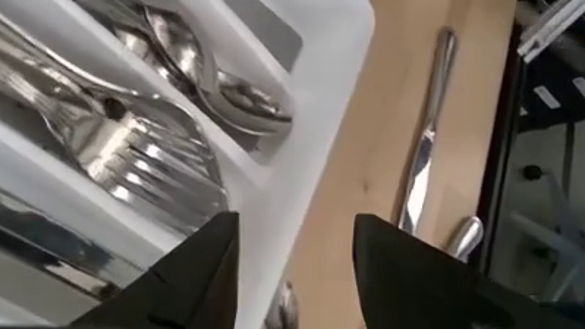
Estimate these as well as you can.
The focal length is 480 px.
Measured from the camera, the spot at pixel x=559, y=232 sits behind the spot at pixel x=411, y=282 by 1906 mm.
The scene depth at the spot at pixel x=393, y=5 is 386 mm.
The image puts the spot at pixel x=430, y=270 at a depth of 78 mm.
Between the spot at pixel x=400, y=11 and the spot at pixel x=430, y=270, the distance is 349 mm.
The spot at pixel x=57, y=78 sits 196 mm from the camera.
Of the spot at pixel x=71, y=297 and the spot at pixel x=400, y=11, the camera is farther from the spot at pixel x=400, y=11.
